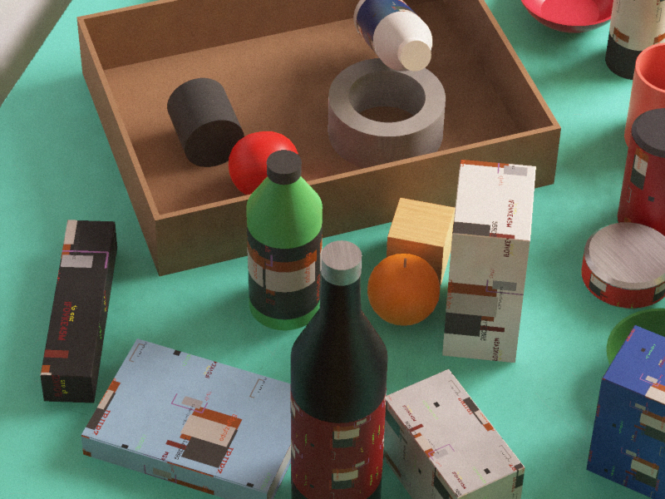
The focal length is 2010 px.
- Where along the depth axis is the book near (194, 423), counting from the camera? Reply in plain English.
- The camera is 1.73 m from the book near (194, 423).
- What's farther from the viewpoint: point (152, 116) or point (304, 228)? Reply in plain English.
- Point (152, 116), by depth.
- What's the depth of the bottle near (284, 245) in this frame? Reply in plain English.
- Around 1.76 m.
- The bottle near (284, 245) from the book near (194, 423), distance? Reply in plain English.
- Roughly 0.17 m in a straight line.
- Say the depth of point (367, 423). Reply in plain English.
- About 1.59 m from the camera.
